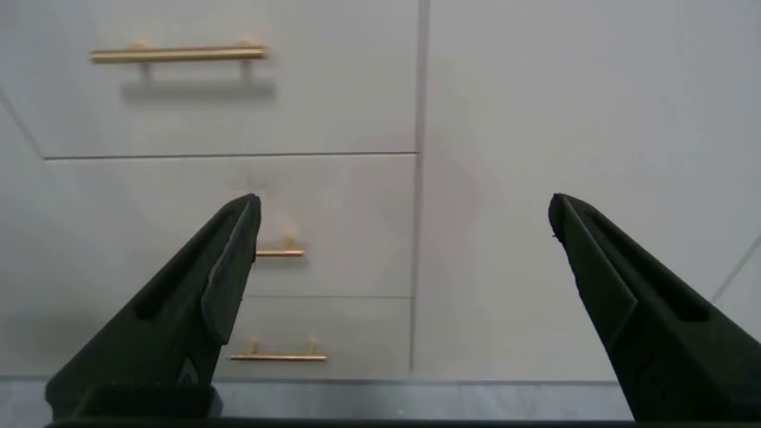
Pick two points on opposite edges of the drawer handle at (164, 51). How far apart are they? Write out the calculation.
True span ~ 14.9 cm
Opposite edges: (90, 54), (265, 49)
Apparent span = sqrt((265 - 90)**2 + (54 - 49)**2) = 175 px
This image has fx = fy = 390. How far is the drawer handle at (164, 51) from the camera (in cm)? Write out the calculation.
Depth = focal length * true span / apparent span = 390 * 14.9 / 175 = 33.2 cm
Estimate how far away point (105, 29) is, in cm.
32.7
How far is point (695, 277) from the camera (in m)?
0.555
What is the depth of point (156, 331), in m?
0.075
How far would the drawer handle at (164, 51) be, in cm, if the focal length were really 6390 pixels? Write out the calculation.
Depth = focal length * true span / apparent span = 6390 * 14.9 / 175 = 544.1 cm
